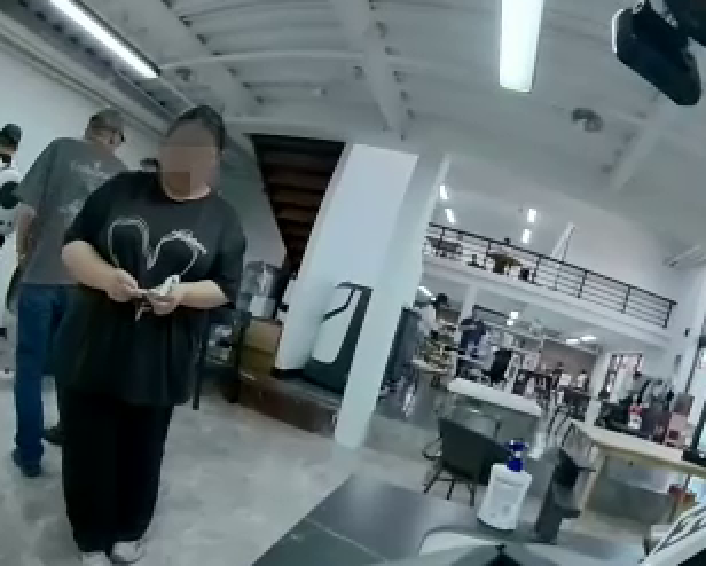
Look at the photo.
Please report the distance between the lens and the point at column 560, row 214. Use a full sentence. The distance between the lens and the point at column 560, row 214 is 12 feet.
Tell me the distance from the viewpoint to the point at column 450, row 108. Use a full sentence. The point at column 450, row 108 has a depth from the camera of 9 feet.
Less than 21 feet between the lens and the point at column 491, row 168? yes
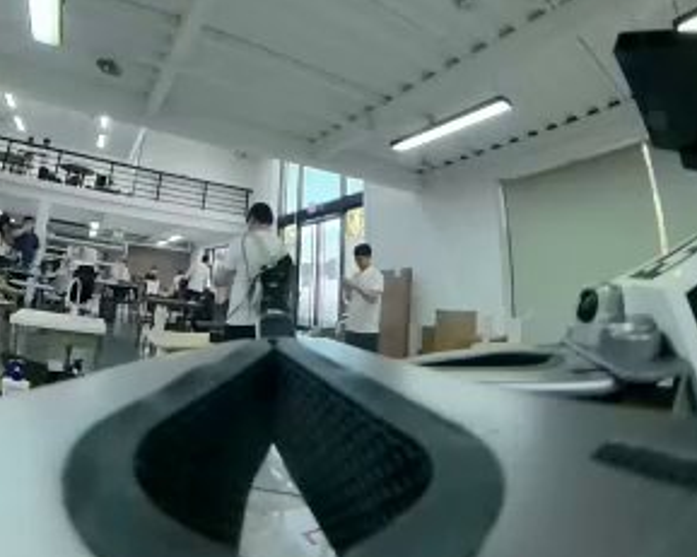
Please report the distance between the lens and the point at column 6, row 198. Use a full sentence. The distance between the lens and the point at column 6, row 198 is 11 feet.
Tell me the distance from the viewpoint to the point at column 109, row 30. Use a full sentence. The point at column 109, row 30 has a depth from the camera of 6 feet.
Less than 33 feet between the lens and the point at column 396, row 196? yes
